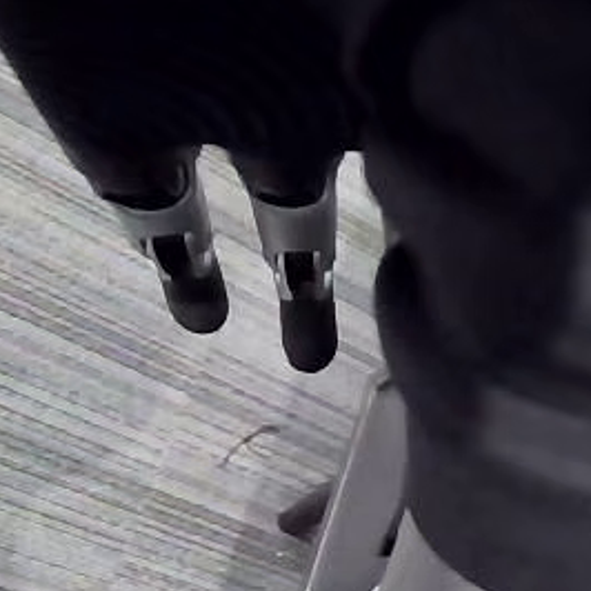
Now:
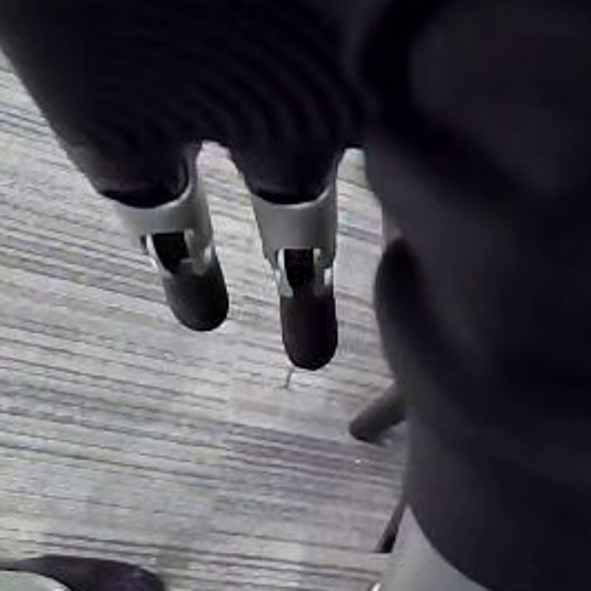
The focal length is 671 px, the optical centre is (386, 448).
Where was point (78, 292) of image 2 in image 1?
[36, 335]
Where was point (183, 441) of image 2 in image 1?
[102, 498]
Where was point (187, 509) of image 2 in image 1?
[87, 569]
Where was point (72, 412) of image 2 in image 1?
out of view
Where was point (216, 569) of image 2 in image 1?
out of view
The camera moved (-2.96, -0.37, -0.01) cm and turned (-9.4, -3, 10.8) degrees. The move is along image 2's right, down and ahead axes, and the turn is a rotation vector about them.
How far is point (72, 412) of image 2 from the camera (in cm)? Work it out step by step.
In image 1: out of view, so can't triangulate
Estimated depth ≈ 54.3 cm
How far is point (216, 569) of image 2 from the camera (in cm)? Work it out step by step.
In image 1: out of view, so can't triangulate
Estimated depth ≈ 57.6 cm
